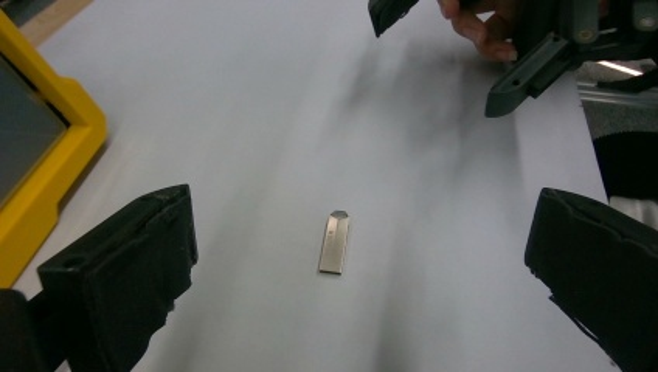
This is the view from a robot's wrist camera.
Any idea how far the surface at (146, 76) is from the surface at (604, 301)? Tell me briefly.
About 13.4 inches, straight-line.
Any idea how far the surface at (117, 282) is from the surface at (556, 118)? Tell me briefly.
About 10.9 inches, straight-line.
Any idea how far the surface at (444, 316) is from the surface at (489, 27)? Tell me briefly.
About 7.6 inches, straight-line.
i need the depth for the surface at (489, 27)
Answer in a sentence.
It's roughly 9.1 inches from the lens.
